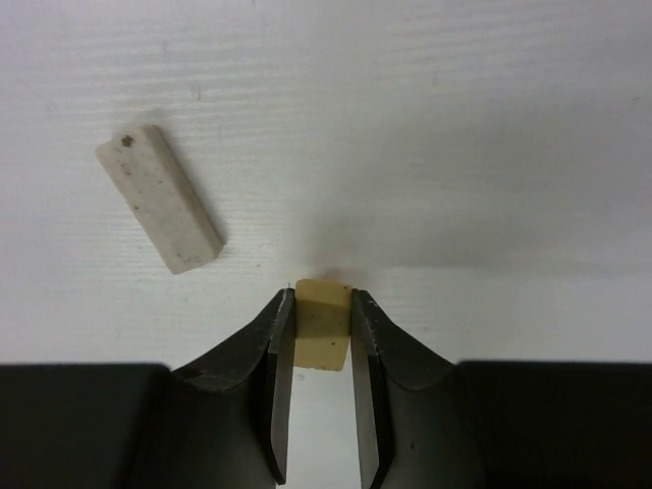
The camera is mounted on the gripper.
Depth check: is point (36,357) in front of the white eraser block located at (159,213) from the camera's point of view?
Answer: No.
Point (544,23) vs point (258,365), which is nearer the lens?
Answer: point (258,365)
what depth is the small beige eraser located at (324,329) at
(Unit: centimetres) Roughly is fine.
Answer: 14
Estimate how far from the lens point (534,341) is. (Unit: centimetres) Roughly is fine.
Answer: 18
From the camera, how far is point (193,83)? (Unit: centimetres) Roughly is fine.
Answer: 14
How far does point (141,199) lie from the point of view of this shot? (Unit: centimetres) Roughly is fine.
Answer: 15
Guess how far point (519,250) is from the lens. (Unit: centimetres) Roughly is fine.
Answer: 16
